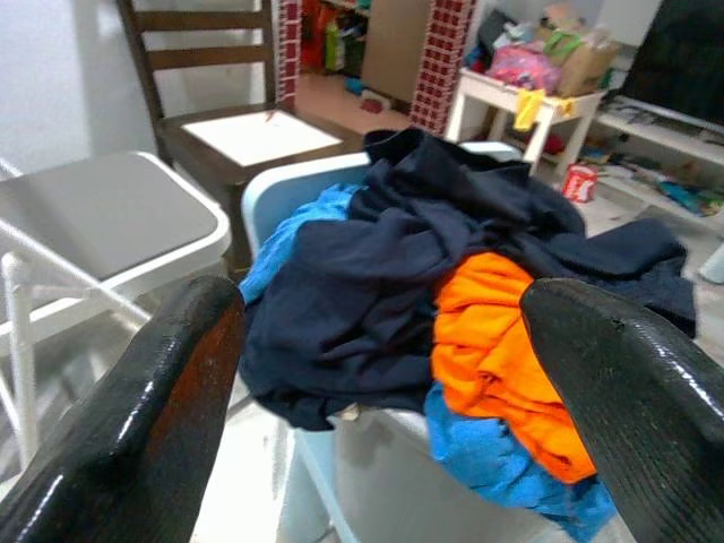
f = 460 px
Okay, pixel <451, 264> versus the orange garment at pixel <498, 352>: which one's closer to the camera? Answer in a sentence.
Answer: The orange garment at pixel <498, 352> is closest.
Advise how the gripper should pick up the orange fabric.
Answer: Pinch a fold and lift gently.
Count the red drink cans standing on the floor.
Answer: There is one red can.
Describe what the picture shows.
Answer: Two dark gripper fingers reach toward a pile of navy, orange and blue fabric draped over a light-coloured piece of furniture, in a room with a dark wooden chair and a cluttered white table behind.
